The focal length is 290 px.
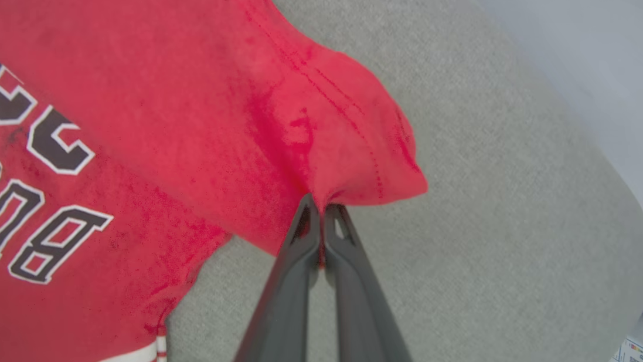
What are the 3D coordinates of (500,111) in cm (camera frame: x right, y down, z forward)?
(13.9, -5.4, 22.4)

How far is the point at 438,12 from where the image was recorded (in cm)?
21.2

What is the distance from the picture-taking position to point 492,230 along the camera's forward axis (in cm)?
22.4

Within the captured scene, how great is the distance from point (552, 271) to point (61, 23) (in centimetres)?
39.7

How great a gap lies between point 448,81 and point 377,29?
6.5 centimetres

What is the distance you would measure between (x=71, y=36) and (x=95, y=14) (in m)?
0.019

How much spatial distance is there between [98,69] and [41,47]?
0.033 m

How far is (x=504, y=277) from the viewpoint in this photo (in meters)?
0.230

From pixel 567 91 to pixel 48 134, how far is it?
558mm

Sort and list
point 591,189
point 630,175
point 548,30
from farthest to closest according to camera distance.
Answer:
point 630,175, point 548,30, point 591,189

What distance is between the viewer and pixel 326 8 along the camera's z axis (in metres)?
0.191

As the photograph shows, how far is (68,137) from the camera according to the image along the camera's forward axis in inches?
6.54

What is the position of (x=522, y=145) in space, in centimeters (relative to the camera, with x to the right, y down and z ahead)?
(16.0, -2.8, 22.9)

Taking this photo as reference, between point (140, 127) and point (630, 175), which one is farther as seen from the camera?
point (630, 175)

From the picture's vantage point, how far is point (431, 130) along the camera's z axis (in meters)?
0.209

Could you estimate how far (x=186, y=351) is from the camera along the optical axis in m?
0.189

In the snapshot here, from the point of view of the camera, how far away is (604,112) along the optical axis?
373 millimetres

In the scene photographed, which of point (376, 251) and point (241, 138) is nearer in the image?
point (241, 138)

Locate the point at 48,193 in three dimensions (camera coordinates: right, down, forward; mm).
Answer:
(-167, 7, 167)

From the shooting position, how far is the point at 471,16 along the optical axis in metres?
0.219

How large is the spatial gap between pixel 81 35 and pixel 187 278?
16.1 centimetres

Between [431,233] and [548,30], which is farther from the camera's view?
[548,30]

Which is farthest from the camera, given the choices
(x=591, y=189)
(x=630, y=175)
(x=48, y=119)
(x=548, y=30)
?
(x=630, y=175)
